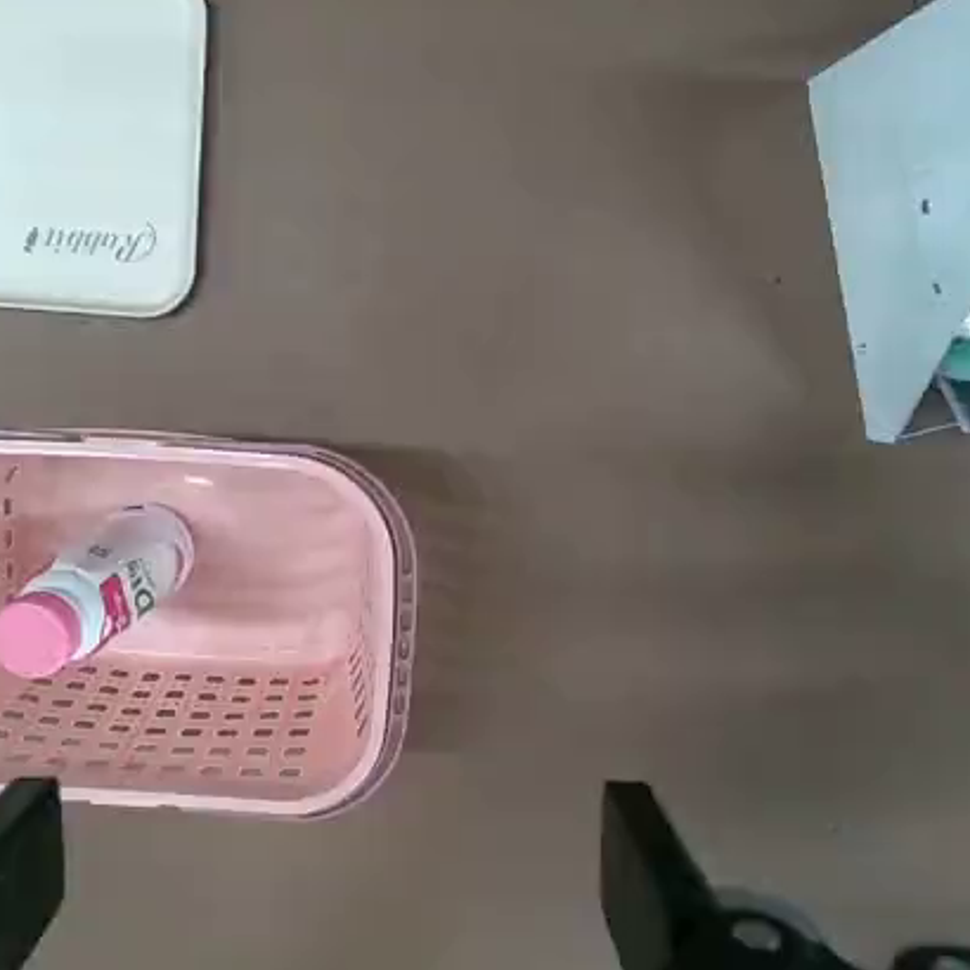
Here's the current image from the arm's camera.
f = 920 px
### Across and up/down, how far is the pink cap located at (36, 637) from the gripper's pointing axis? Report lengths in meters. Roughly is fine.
0.16 meters left and 0.05 meters down

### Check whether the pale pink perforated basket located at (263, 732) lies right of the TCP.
No

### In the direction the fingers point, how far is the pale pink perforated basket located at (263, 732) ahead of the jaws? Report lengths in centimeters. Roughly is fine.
About 39 centimeters

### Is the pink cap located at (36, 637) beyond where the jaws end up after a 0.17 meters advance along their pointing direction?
Yes

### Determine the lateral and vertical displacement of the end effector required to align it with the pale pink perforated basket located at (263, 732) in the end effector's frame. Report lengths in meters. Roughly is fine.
0.07 meters left and 0.14 meters down

